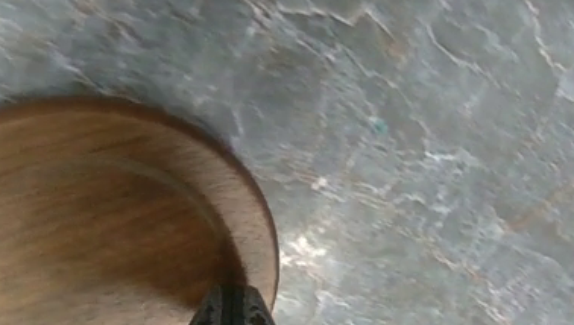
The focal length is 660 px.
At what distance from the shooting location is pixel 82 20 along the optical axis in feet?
0.40

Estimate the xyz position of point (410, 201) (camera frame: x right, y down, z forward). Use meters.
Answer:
(0.030, 0.010, 0.164)

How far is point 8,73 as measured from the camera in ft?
0.39

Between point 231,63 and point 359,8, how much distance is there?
0.094ft

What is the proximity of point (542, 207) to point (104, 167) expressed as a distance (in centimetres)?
11.8

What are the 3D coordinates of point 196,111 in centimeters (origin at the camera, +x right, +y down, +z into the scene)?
(-1.9, -1.0, 13.5)

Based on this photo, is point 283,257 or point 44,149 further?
point 283,257

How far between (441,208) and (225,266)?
59 mm

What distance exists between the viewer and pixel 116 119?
0.12 m

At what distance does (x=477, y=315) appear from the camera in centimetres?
19.0

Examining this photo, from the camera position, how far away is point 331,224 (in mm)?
159

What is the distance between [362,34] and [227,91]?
3.1 cm

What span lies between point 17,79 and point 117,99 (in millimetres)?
19

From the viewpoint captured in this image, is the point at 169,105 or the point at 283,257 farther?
the point at 283,257

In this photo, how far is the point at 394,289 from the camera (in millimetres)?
175

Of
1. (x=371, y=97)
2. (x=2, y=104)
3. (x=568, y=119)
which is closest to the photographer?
(x=2, y=104)

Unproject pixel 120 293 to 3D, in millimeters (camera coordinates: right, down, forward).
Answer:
(-36, 28, 137)

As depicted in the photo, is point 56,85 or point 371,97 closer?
point 56,85

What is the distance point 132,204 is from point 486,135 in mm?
87

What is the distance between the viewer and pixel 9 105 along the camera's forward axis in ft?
0.40

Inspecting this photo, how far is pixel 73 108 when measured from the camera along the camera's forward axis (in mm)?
122

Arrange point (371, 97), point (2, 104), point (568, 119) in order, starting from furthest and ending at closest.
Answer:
point (568, 119)
point (371, 97)
point (2, 104)

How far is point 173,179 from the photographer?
0.434 feet
